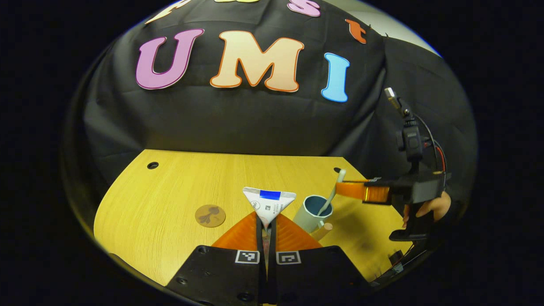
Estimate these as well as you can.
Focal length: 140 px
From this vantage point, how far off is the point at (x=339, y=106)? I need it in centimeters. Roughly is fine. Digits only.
60
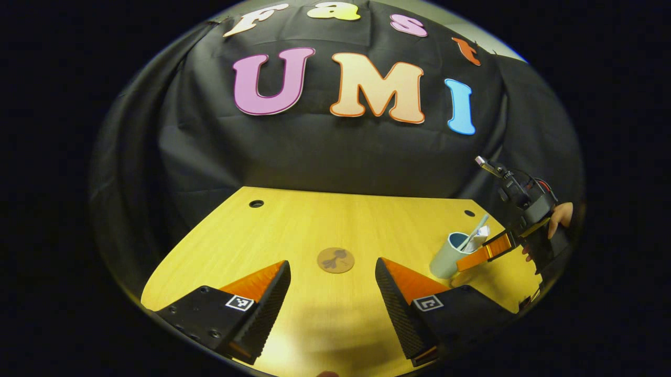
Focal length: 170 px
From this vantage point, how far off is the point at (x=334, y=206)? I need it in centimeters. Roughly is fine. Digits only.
56
